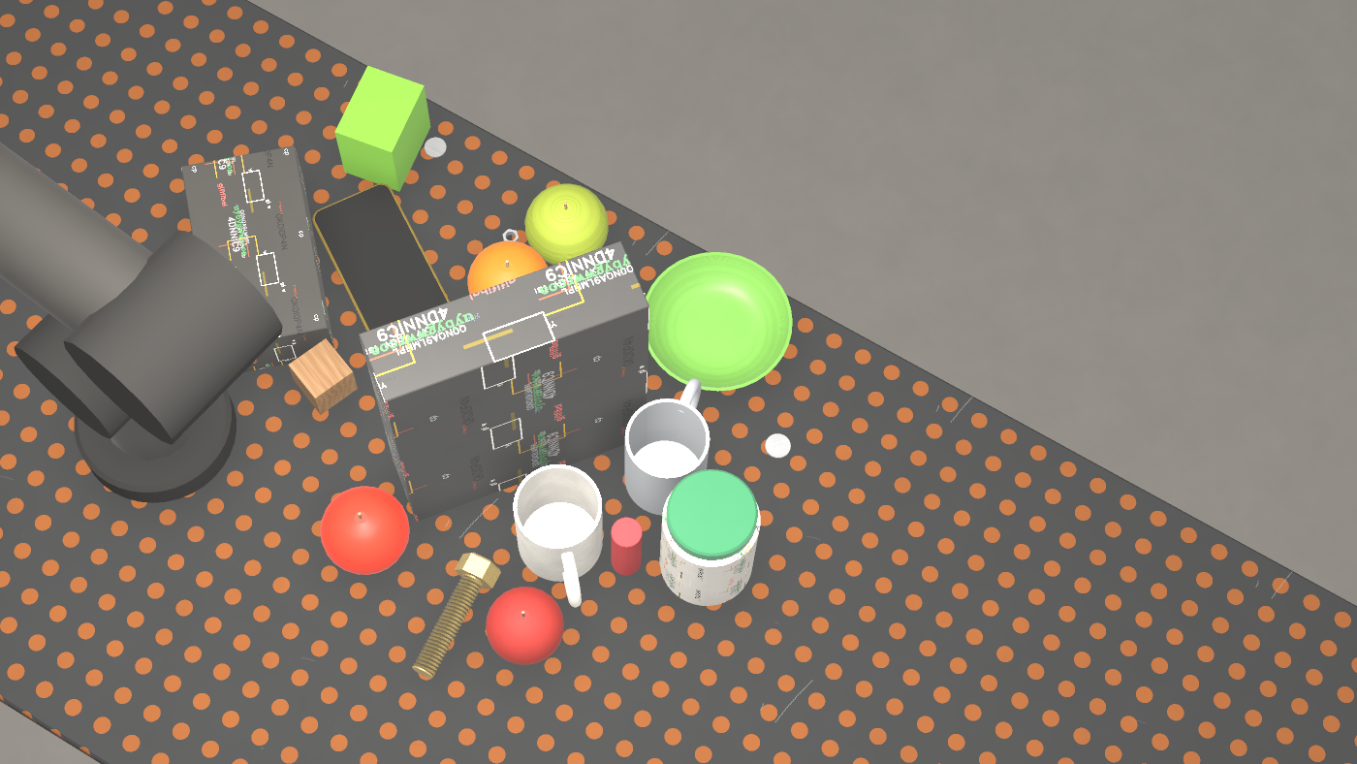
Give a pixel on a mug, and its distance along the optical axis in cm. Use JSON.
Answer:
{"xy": [559, 520], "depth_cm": 192.4}

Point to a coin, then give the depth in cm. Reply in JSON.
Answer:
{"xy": [435, 147], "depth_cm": 205.3}

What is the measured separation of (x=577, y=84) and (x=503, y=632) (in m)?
1.246

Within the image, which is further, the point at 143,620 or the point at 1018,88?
the point at 1018,88

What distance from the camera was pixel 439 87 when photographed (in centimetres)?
292.8

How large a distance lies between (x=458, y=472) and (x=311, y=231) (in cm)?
28.2

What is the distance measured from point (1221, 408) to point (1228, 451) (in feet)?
0.183

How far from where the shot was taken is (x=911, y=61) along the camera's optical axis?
2959 mm

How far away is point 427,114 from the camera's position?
2039mm

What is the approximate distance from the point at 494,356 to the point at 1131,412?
1.308 metres

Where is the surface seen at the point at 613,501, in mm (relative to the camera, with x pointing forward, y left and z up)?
(1935, 56, -102)

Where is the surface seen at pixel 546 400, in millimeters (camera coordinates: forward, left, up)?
(1787, 104, -15)

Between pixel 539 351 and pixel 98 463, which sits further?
pixel 98 463

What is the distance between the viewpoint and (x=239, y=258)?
194.4 centimetres

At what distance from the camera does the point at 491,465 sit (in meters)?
1.872

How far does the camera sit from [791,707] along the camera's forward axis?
73.74 inches

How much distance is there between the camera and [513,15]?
9.743 ft

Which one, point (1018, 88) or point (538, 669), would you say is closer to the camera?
point (538, 669)

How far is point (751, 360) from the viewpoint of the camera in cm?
198.0
